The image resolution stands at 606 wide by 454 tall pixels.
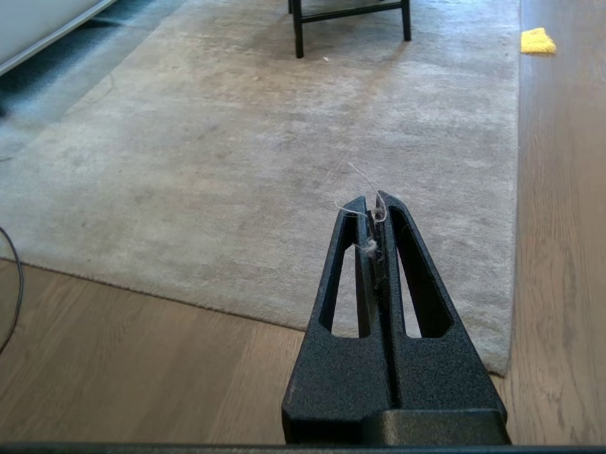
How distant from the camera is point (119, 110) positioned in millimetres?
1405

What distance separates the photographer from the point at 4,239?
1.084m

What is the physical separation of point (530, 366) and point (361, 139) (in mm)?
714

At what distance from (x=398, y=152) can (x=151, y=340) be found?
752 millimetres

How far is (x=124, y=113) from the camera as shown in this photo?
4.545 feet

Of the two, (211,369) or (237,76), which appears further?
(237,76)

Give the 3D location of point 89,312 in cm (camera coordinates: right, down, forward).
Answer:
(-45.6, 18.5, 91.1)

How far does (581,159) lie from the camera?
0.996 m

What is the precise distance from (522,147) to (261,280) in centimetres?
76.9

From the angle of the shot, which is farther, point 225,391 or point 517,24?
point 517,24

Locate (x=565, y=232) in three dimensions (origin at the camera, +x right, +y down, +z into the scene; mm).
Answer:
(588, 12, 866)

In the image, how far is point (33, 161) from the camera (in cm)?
127.7

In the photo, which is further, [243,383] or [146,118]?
[146,118]

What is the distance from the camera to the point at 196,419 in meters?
0.742

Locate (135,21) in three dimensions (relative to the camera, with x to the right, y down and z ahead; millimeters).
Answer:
(-721, -889, 1837)

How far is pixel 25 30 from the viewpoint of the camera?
1.389m

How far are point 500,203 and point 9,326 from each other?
1.128 m

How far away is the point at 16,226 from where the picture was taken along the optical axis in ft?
3.639

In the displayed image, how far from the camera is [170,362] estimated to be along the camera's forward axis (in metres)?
0.816

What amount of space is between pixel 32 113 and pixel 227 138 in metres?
0.733

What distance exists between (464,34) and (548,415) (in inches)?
51.13
